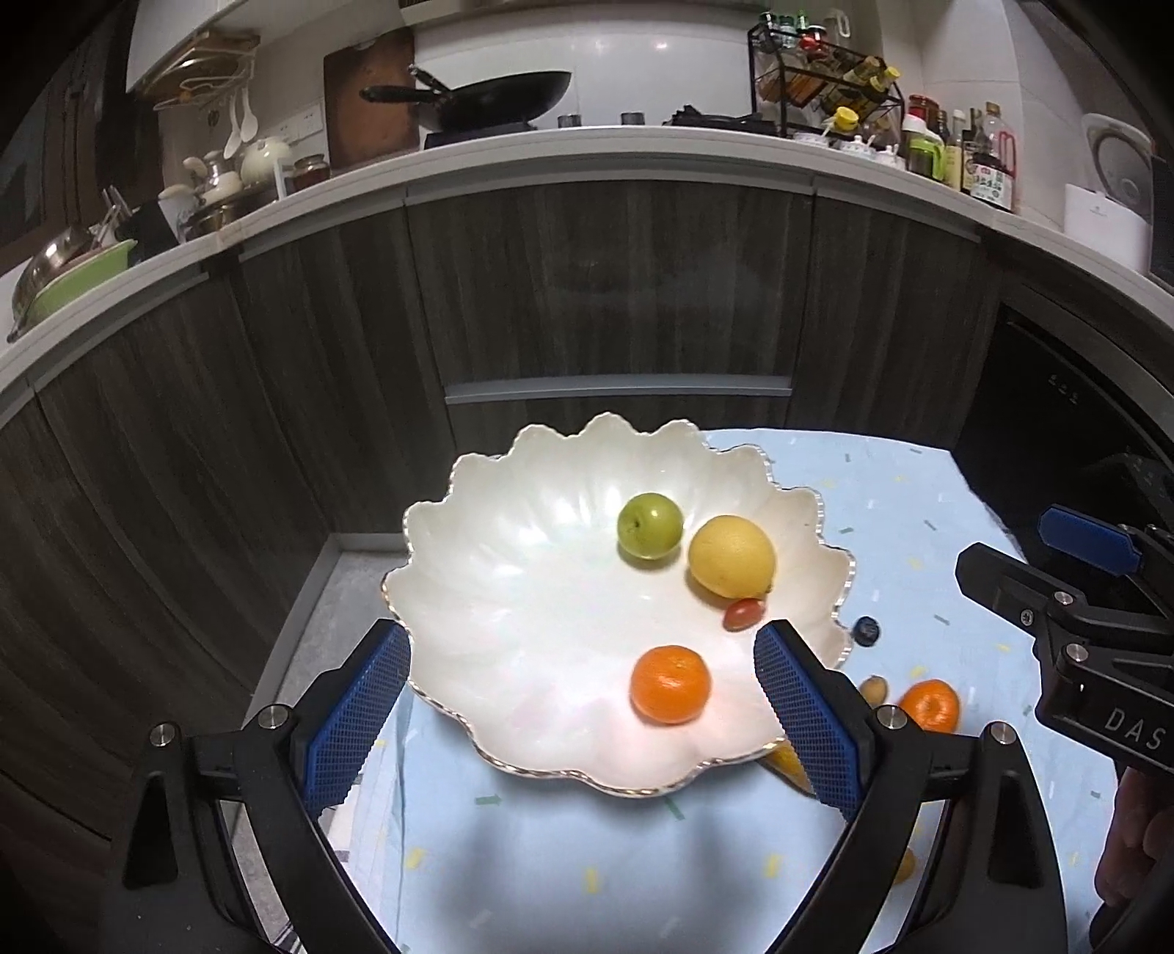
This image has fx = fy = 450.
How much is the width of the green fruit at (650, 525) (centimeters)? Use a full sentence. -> In reality, the green fruit at (650, 525) is 4.7 cm wide.
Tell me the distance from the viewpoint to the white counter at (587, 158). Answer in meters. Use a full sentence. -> The white counter at (587, 158) sits 0.474 m from the camera.
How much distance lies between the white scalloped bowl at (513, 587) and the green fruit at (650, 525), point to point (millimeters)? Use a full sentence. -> The segment joining the white scalloped bowl at (513, 587) and the green fruit at (650, 525) has a length of 107 mm.
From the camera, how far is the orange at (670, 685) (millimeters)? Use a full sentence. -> In camera coordinates, the orange at (670, 685) has a depth of 220 mm.
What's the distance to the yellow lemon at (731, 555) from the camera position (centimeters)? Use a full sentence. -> Seen from the camera, the yellow lemon at (731, 555) lies at a depth of 27.4 cm.
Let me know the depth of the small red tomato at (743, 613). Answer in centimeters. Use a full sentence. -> The z-distance from the camera to the small red tomato at (743, 613) is 27.6 cm.
